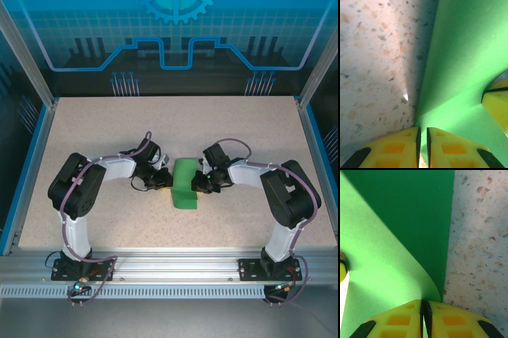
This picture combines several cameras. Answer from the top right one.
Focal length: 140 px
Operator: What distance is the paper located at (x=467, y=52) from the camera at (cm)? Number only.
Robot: 7.9
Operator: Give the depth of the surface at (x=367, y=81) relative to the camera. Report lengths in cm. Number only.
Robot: 6.2
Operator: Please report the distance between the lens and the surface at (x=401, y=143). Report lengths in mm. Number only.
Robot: 69
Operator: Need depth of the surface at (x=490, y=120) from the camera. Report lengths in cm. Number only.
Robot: 15.7
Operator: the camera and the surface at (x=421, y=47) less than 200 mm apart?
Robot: Yes.
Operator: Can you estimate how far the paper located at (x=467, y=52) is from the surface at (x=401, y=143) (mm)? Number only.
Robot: 62
